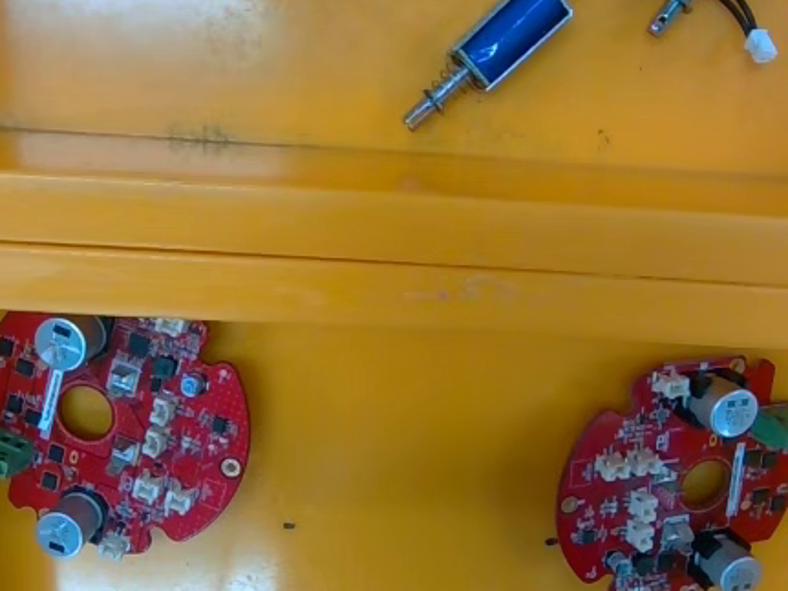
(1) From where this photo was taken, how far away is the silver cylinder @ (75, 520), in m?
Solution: about 0.222 meters
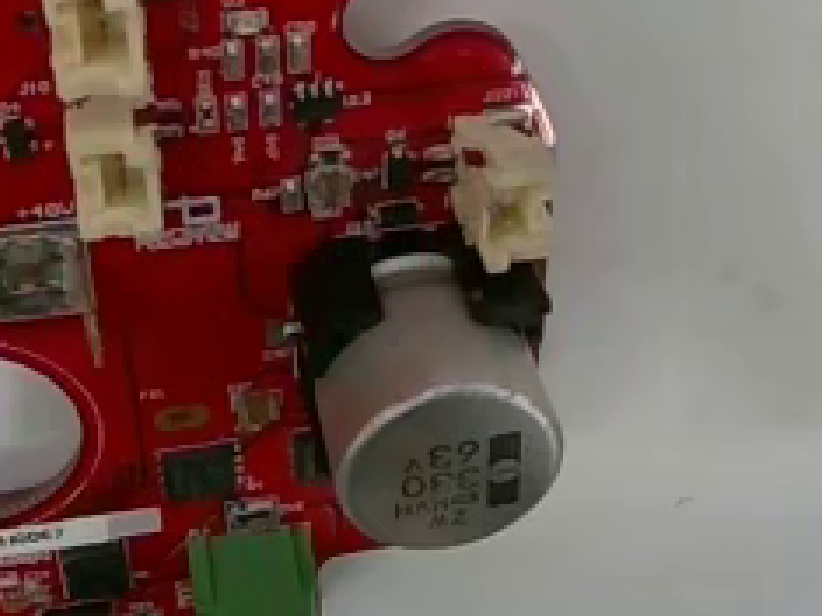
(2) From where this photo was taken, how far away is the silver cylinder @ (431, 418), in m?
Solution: about 0.090 meters
